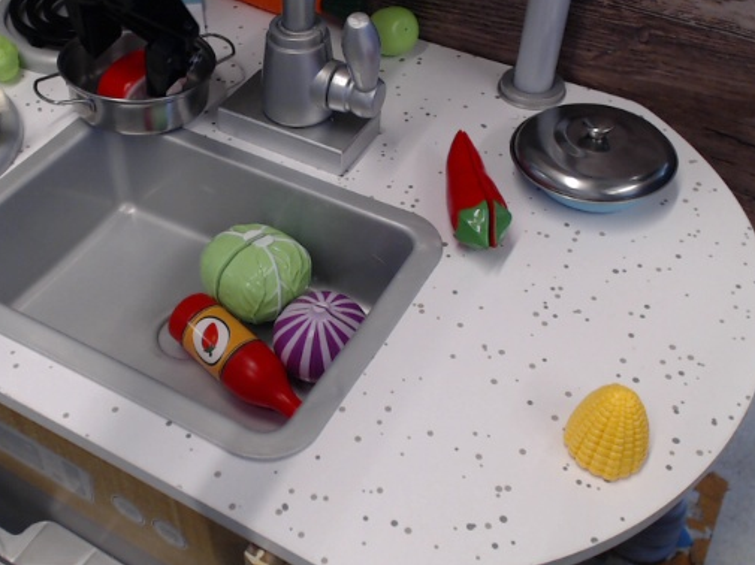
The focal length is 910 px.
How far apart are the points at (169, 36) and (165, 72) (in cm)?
2.2
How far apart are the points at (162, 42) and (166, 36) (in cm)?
0.4
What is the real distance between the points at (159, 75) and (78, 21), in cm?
6.3
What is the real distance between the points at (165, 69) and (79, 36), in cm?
7.4
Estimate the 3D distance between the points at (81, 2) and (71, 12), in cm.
1.5
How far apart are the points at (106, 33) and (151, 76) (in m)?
0.060
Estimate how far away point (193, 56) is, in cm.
52.1
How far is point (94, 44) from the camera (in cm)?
57.1
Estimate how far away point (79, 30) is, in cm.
55.5
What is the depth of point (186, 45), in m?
0.513
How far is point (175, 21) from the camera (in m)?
0.507
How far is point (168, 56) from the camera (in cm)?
51.9
